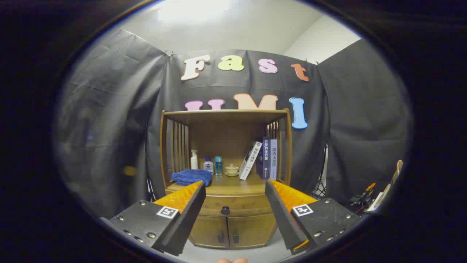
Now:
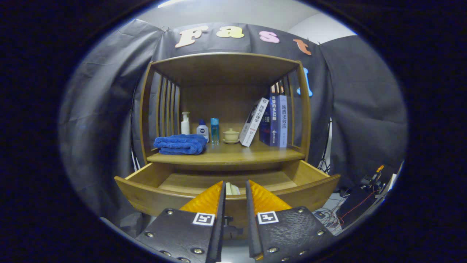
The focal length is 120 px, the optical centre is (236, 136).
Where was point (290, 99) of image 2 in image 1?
[279, 142]
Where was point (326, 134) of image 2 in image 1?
[322, 159]
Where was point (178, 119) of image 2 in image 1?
[188, 154]
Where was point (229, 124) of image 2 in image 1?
[230, 159]
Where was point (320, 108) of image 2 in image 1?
[315, 137]
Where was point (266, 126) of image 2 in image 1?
[260, 163]
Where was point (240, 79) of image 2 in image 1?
[239, 122]
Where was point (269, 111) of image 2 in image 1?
[262, 152]
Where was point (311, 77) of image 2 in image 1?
[307, 107]
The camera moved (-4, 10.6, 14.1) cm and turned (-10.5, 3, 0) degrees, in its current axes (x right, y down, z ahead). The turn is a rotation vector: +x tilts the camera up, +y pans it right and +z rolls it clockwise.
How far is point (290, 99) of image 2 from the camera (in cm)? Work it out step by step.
Match in image 1: (279, 142)
Lens distortion: too large to triangulate
Depth by eye: about 43.7 cm
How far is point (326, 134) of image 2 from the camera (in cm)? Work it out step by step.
Match in image 1: (322, 159)
Lens distortion: too large to triangulate
Depth by eye: about 89.2 cm
